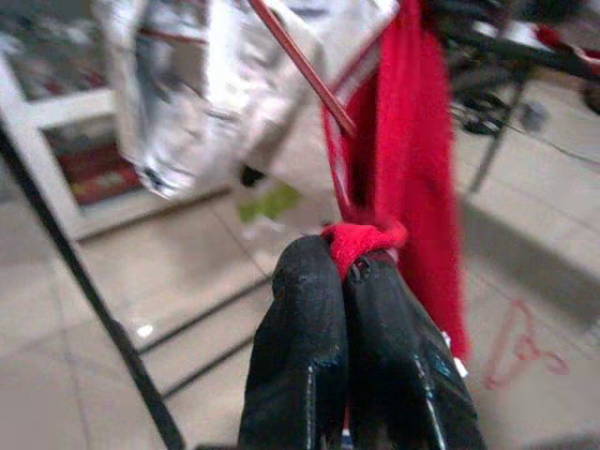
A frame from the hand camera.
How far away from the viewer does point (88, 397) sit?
~86.7 cm

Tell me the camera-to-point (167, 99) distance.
~64.7 cm

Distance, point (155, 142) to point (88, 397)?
~64.2 cm

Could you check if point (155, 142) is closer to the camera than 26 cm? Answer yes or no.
no

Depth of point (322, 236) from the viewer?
~9.4 cm

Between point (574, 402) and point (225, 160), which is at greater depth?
point (574, 402)

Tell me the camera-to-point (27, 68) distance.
~92.5 cm

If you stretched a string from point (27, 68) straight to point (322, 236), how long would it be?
~115.0 cm

